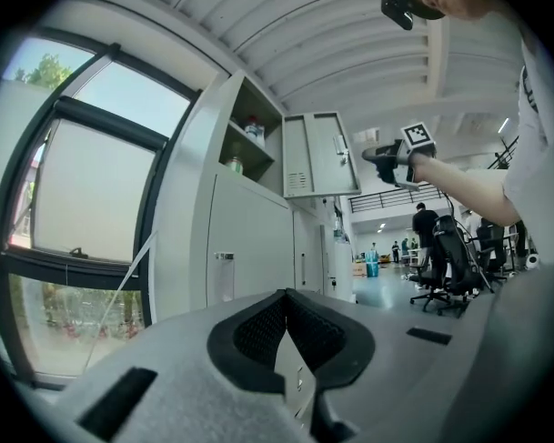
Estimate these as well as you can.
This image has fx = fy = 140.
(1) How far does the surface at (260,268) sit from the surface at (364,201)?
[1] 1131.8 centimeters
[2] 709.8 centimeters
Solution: [2] 709.8 centimeters
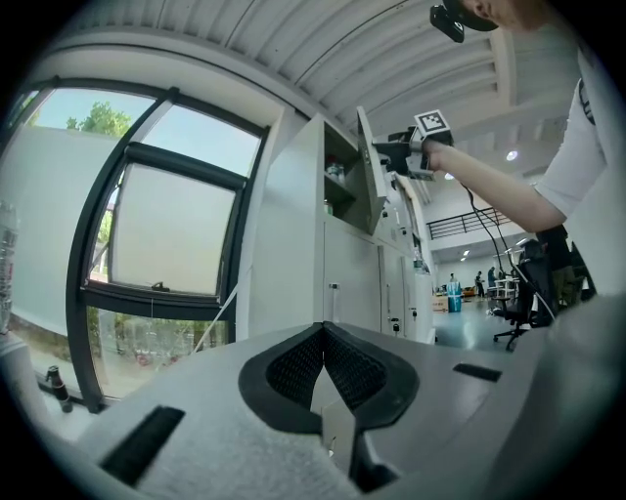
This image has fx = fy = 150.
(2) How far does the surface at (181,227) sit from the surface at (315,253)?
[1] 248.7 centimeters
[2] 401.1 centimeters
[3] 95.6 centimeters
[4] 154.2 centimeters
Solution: [3] 95.6 centimeters
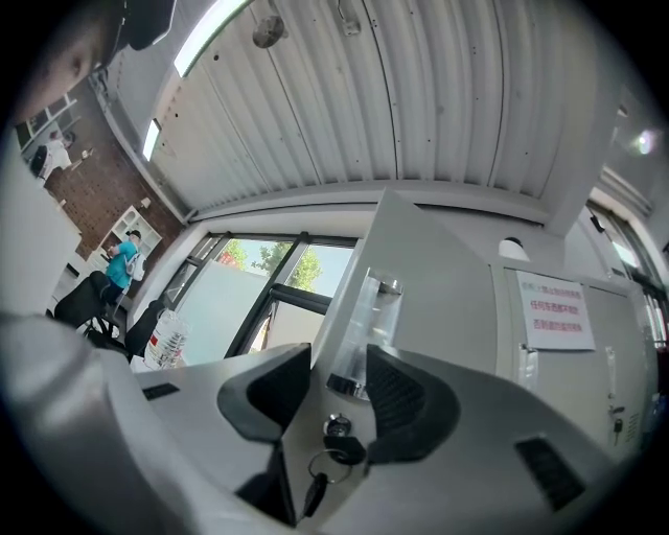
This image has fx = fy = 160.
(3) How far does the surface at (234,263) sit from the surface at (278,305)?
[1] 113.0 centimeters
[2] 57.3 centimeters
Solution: [1] 113.0 centimeters
